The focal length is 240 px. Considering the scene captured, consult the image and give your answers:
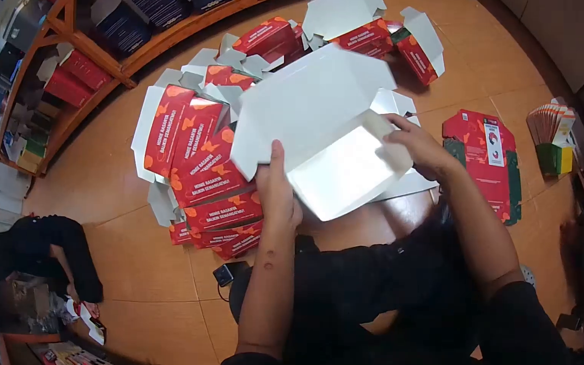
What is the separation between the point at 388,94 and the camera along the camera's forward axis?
67.0cm

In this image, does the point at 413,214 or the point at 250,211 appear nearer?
the point at 250,211

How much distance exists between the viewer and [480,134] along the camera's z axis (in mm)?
563

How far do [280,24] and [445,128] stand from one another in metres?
0.599

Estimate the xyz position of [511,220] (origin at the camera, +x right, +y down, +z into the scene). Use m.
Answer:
(0.670, 0.121, 0.471)

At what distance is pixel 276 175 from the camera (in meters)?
0.334

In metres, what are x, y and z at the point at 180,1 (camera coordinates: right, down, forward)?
(-0.602, -0.944, 0.851)

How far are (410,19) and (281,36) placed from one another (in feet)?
1.387

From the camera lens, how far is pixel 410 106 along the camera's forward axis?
641 mm

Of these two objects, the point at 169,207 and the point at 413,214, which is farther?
the point at 169,207

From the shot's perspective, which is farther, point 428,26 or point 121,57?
point 121,57

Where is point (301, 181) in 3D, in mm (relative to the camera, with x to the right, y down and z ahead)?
(16, -2, 414)

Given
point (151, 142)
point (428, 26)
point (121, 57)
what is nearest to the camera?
point (151, 142)

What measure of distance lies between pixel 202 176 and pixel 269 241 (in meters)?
0.183

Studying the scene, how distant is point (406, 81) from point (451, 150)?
0.993 feet

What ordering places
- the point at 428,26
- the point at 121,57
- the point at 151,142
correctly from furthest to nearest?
the point at 121,57 → the point at 428,26 → the point at 151,142

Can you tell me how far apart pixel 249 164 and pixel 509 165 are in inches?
30.82

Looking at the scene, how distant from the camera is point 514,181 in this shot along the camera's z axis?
491 mm

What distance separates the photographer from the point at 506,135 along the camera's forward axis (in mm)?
531

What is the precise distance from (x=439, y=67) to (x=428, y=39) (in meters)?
0.114

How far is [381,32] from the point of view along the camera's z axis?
508 mm

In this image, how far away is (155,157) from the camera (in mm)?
389

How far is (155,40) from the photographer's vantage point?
3.155ft
